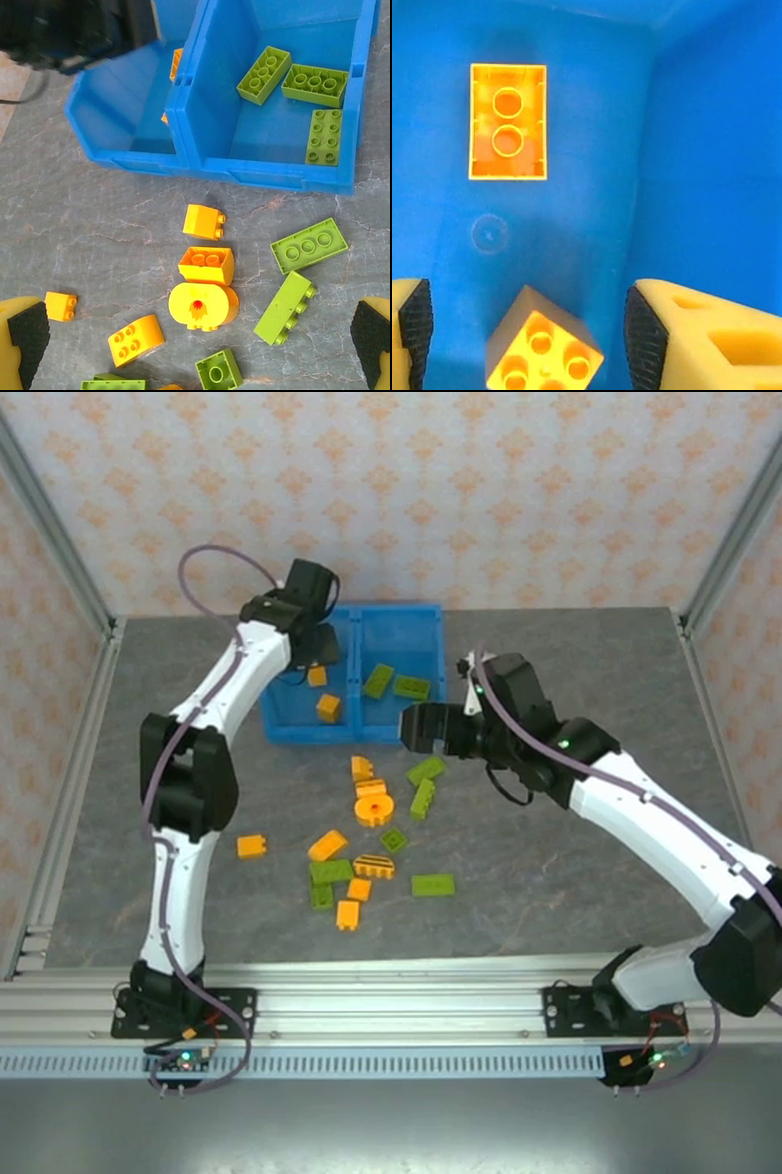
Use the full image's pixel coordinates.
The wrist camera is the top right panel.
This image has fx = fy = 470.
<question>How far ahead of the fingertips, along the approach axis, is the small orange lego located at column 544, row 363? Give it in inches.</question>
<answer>1.8 in</answer>
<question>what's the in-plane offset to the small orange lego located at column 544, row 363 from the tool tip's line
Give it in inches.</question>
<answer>Right 0.2 in, down 3.0 in</answer>
